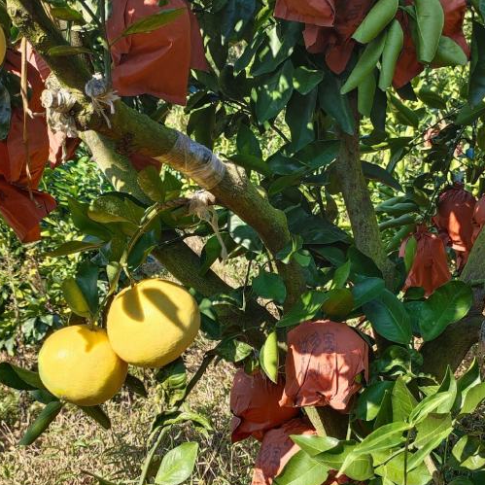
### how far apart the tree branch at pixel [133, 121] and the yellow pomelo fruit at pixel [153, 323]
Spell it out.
thirty-one centimetres

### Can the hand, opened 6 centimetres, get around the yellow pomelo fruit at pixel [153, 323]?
no

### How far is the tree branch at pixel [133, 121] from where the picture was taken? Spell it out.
one hundred fifty-nine centimetres

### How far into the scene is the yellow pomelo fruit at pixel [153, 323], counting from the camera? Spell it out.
one hundred fifty-nine centimetres

